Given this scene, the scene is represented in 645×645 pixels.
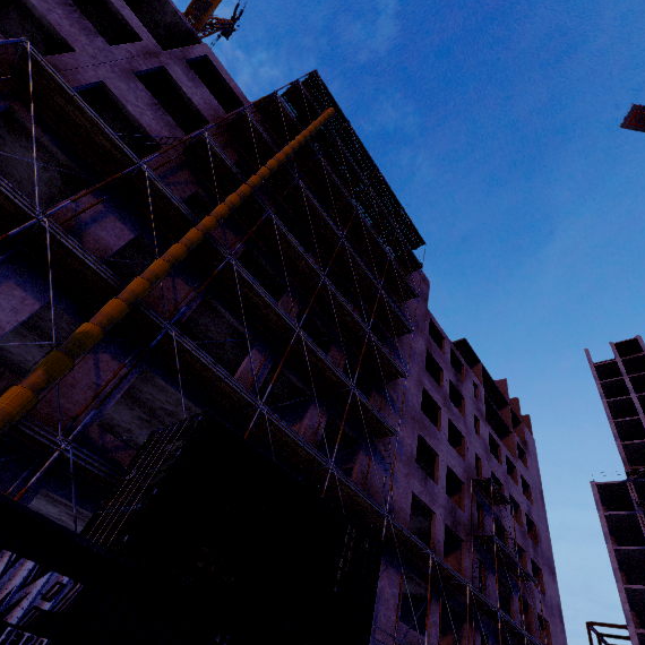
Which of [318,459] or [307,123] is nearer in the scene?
[318,459]

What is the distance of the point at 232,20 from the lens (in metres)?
47.8

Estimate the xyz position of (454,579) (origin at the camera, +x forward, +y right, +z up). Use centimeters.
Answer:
(1895, 716, -1393)

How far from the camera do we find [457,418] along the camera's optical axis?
1155 inches

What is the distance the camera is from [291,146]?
737 inches

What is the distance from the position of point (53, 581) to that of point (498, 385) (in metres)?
49.1

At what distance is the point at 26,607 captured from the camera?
4.39 metres

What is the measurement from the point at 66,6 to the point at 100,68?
243cm

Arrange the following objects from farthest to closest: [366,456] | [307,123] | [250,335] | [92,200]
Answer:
[307,123], [366,456], [250,335], [92,200]

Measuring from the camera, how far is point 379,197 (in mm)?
31226

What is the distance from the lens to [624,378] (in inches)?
2291

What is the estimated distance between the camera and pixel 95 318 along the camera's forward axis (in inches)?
334

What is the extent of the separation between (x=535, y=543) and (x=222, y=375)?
126 feet

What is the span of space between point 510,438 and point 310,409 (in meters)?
32.9

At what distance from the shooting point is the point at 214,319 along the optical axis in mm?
16304

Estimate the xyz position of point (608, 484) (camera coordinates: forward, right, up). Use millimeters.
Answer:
(46499, 38303, -21769)

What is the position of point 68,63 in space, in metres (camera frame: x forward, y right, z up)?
(13.54, -9.04, 9.22)

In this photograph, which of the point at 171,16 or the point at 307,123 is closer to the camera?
the point at 171,16

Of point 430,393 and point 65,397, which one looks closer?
point 65,397

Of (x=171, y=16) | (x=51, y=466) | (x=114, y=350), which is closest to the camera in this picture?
(x=51, y=466)

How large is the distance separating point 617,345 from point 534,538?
4723 cm

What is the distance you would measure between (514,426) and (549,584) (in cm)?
1702

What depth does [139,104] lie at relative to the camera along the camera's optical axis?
605 inches
